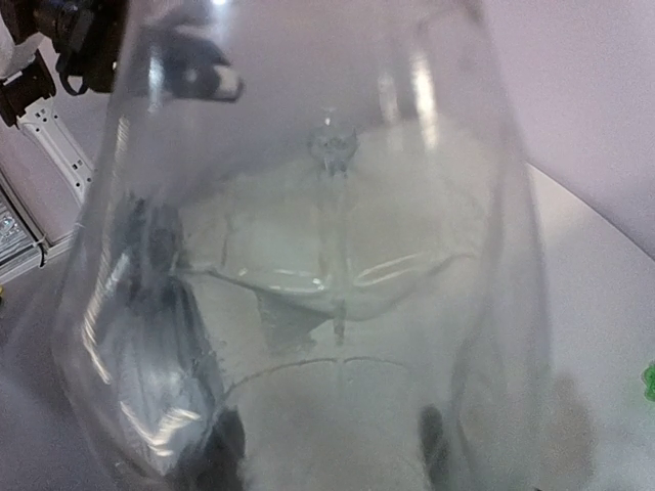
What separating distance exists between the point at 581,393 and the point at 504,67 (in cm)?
63.4

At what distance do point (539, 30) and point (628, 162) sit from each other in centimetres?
29.3

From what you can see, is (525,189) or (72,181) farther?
(525,189)

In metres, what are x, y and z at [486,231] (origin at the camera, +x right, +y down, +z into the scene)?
(0.250, -0.020, 0.516)

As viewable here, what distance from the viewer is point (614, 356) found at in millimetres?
342

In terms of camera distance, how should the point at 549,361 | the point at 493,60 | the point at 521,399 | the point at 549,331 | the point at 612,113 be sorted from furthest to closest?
the point at 493,60
the point at 612,113
the point at 549,331
the point at 549,361
the point at 521,399

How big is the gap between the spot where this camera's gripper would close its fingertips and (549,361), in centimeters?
39.0

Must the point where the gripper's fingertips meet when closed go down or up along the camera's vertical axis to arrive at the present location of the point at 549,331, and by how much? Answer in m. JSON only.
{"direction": "down", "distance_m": 0.062}

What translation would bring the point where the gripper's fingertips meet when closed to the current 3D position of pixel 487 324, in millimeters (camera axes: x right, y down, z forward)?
(200, 49, 311)

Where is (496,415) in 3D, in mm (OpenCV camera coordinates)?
(177, 181, 309)

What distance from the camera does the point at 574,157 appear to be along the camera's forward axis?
548mm

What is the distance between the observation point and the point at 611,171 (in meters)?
0.479

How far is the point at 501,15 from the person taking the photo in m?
0.547

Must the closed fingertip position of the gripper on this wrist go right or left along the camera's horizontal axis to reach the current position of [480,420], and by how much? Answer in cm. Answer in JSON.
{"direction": "right", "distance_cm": 15.7}

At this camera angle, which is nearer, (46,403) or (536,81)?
(46,403)

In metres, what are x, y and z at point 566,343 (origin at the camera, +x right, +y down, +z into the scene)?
(0.312, 0.129, 0.373)

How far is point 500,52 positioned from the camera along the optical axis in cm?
60.0

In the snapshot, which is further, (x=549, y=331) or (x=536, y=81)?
(x=536, y=81)

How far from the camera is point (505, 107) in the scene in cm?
65.1

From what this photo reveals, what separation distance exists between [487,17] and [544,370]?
68.0 cm

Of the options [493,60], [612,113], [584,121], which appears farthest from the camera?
[493,60]

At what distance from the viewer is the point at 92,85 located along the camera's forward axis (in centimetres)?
16.8

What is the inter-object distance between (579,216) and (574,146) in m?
0.137

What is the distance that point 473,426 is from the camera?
1.001ft

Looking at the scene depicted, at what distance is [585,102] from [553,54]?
0.109 metres

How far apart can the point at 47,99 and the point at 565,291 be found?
81.4 centimetres

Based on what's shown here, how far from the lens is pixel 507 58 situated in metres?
0.594
